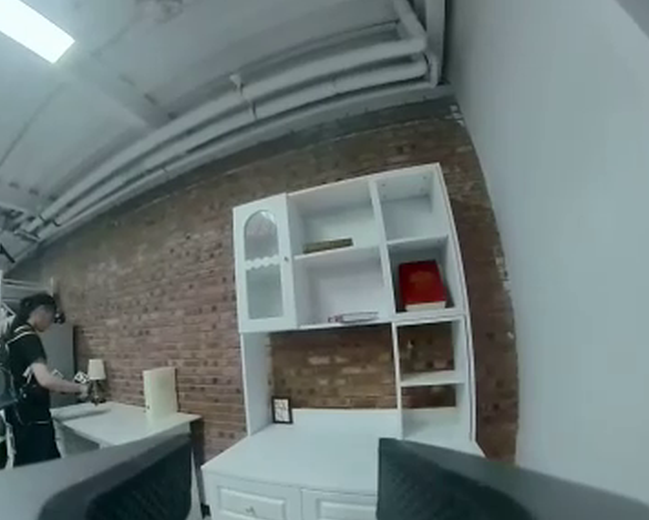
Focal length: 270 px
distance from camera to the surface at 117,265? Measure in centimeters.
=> about 198.7 centimeters
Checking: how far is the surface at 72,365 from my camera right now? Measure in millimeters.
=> about 1827 millimeters
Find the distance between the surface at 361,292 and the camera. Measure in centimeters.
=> about 138.5 centimeters
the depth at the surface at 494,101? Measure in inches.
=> about 44.2 inches
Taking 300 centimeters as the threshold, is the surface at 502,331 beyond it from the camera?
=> nope
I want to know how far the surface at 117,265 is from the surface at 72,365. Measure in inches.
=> about 44.2 inches
